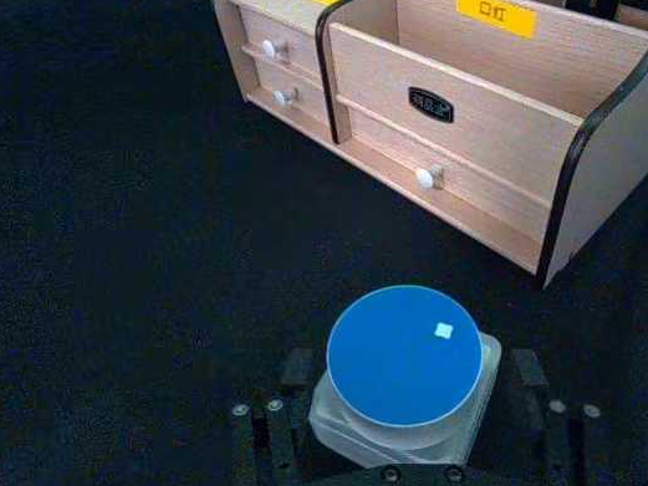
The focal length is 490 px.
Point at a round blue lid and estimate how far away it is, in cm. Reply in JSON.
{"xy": [404, 346], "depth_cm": 16.7}
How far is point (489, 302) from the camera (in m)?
0.24
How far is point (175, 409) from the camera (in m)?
0.22
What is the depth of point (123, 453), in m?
0.20
